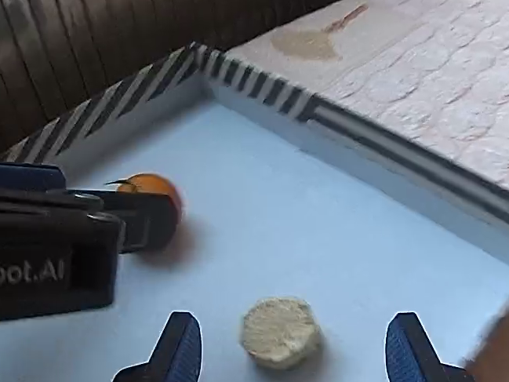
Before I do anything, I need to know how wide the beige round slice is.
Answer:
2.7 centimeters
